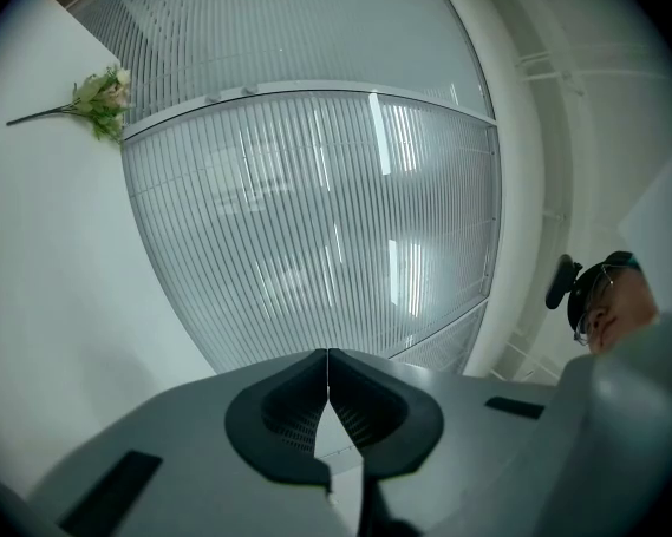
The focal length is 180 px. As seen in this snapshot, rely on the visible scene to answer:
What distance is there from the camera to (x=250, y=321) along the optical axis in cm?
50.7

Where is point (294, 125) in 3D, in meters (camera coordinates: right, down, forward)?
(-0.102, -0.365, 0.373)

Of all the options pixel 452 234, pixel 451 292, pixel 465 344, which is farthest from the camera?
pixel 465 344

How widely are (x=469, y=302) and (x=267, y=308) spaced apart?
1109mm

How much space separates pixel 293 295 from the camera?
529 mm

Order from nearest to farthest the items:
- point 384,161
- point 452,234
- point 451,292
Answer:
1. point 384,161
2. point 452,234
3. point 451,292

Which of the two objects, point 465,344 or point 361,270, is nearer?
point 361,270

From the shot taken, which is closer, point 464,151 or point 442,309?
point 464,151

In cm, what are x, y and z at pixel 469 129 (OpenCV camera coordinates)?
(59.3, -60.5, 55.6)

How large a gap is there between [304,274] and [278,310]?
14.3cm

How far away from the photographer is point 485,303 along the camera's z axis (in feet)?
3.27

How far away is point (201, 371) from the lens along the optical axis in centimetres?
43.9

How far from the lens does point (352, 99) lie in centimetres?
38.9

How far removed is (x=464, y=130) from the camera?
55.0 centimetres

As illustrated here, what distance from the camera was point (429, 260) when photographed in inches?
27.01

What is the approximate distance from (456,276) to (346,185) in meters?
0.71

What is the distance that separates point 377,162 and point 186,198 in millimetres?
536

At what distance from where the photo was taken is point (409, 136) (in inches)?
19.05

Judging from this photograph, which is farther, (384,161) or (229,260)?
(384,161)

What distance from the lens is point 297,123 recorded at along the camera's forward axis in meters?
0.37

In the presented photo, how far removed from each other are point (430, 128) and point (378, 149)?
0.855 ft

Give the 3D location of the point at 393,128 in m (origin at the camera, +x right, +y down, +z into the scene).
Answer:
(0.185, -0.438, 0.458)

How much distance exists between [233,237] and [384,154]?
1.635 feet
